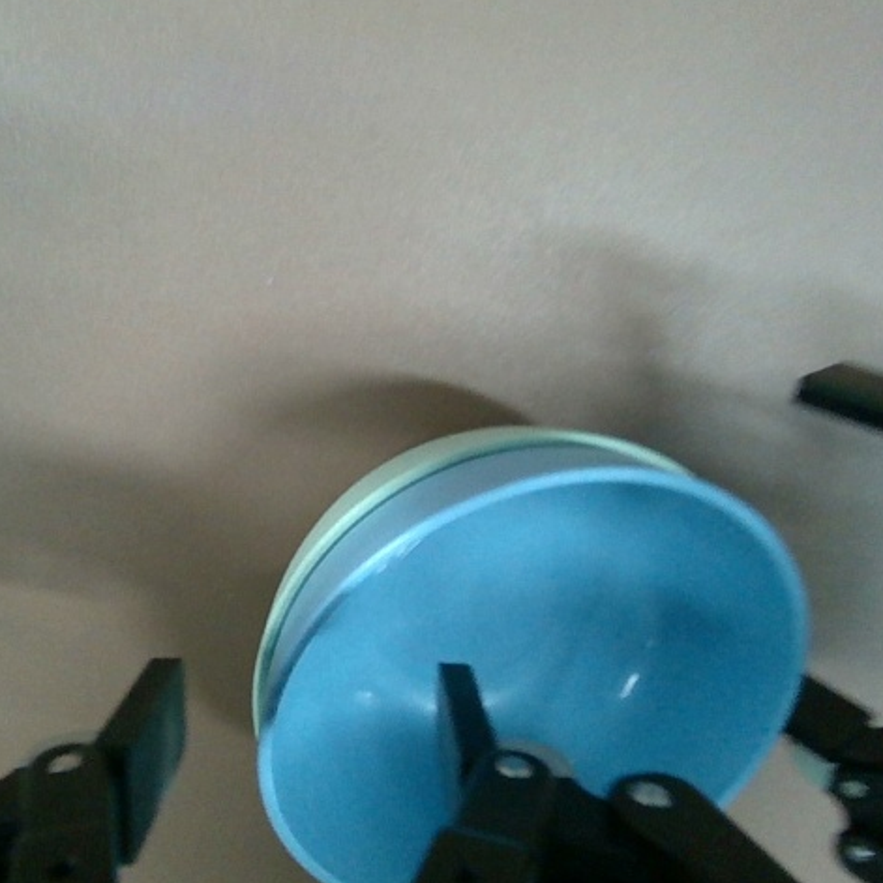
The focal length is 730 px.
Test item: indicate whether the green bowl located at (482, 445) is located left or right of the gripper. Answer: Right.
How far away does the green bowl located at (482, 445) sit from the point where this was shot, in inches? Answer: Approximately 6.4in.
